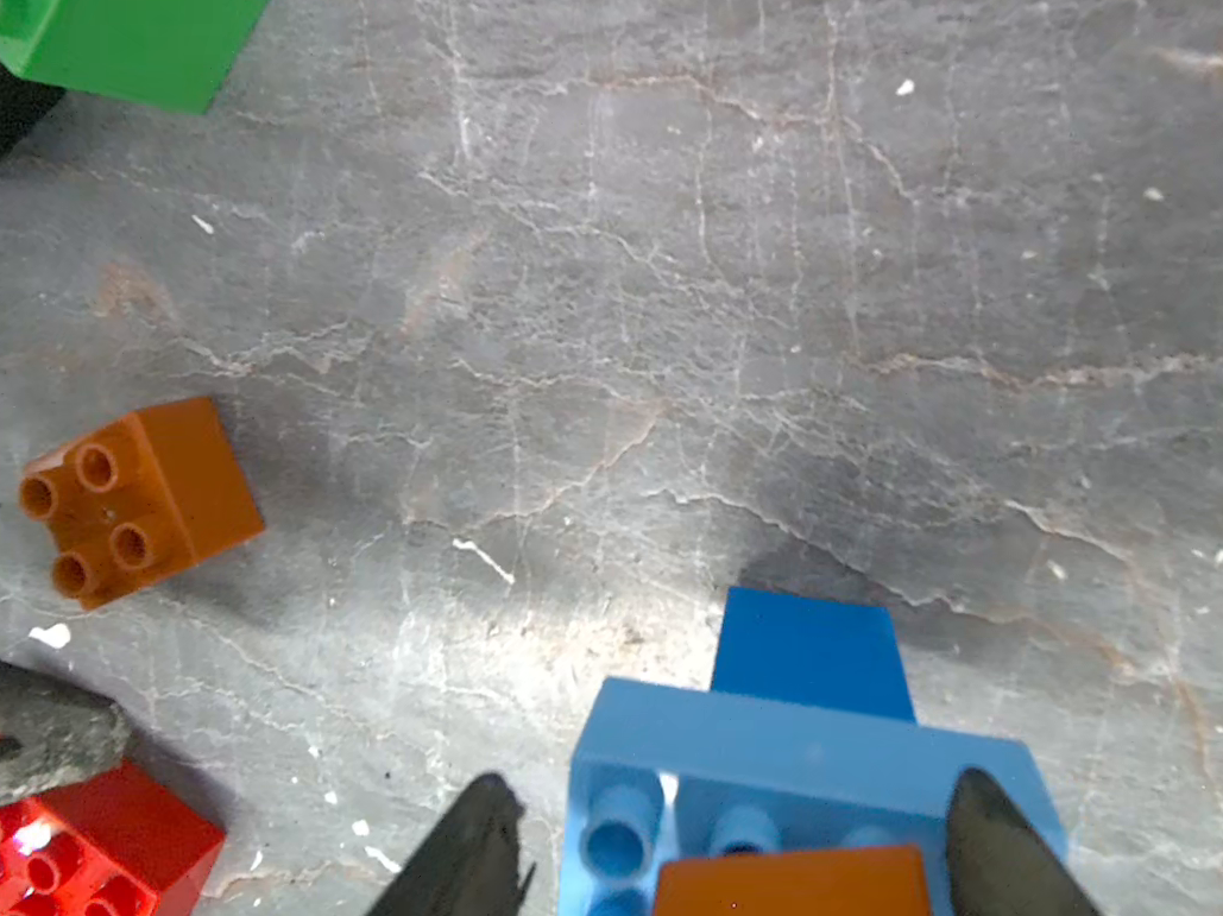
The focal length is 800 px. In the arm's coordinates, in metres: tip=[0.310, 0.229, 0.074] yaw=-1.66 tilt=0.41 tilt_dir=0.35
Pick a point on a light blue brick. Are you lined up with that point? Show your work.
Light blue brick: pixel (790, 776)
Spot straight below the gripper: (736, 809)
Error right in the image ≈ 0.005 m
Error up in the image ≈ -0.002 m
Image right, in the arm's axes = (cos(yaw), sin(yaw)) = (cos(-1.66), sin(-1.66)) = (-0.089, -0.996)
Image up, in the arm's axes = (-sin(yaw), cos(yaw)) = (0.996, -0.089)
Move = error right × image right + error up × image up = 0.005 × (-0.089, -0.996) + (-0.002) × (0.996, -0.089) = (-0.002, -0.005) m
Target = tip + move = (0.310, 0.229) + (-0.002, -0.005) = (0.308, 0.224) m
Length of the move = √((-0.002)² + (-0.005)²) = 0.005 m
Lined up (within 0.02 m)? 0.005 < 0.02, so yes
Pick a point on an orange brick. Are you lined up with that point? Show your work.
Orange brick: pixel (140, 498)
Spot straight below the gripper: (736, 809)
Error right in the image ≈ -0.132 m
Error up in the image ≈ 0.016 m
Image right, in the arm's axes = (cos(yaw), sin(yaw)) = (cos(-1.66), sin(-1.66)) = (-0.089, -0.996)
Image up, in the arm's axes = (-sin(yaw), cos(yaw)) = (0.996, -0.089)
Move = error right × image right + error up × image up = -0.132 × (-0.089, -0.996) + 0.016 × (0.996, -0.089) = (0.028, 0.130) m
Target = tip + move = (0.310, 0.229) + (0.028, 0.130) = (0.338, 0.359) m
Length of the move = √(0.028² + 0.130²) = 0.133 m
Lined up (within 0.02 m)? 0.133 ≥ 0.02, so no
